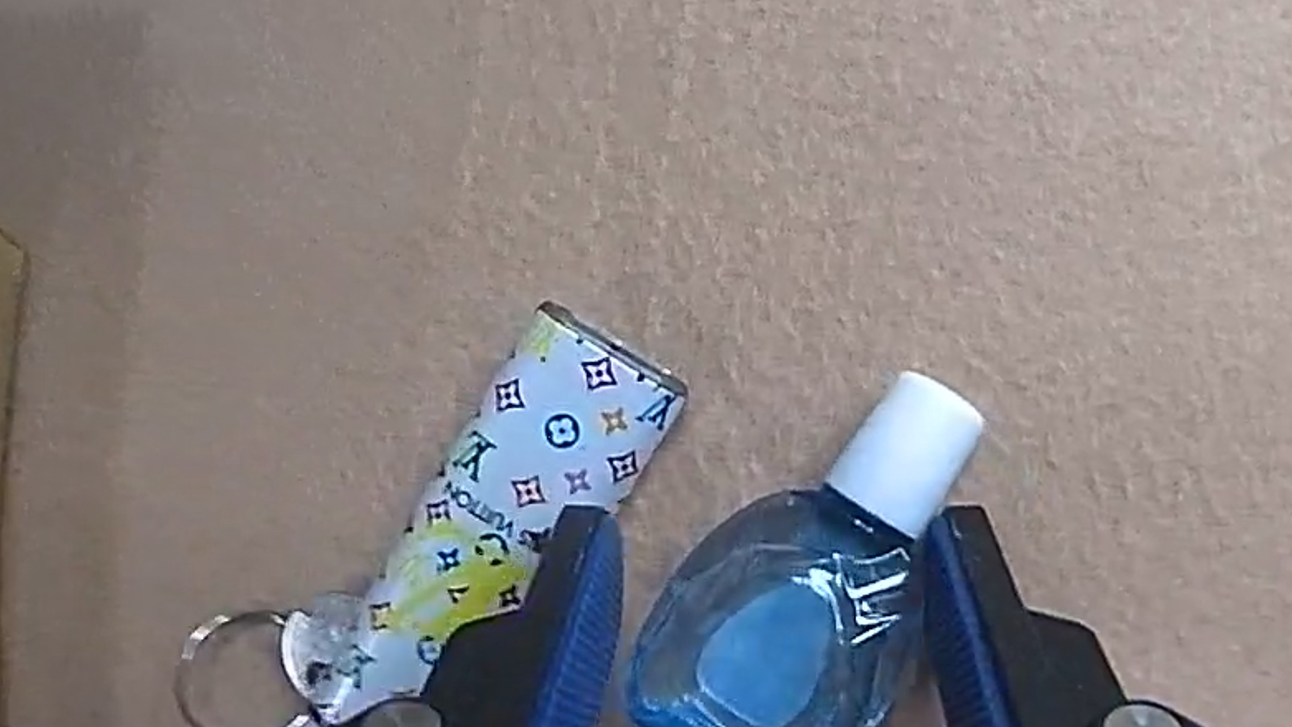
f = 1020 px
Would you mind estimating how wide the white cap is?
Around 0.013 m.
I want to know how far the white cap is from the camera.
Around 0.116 m.
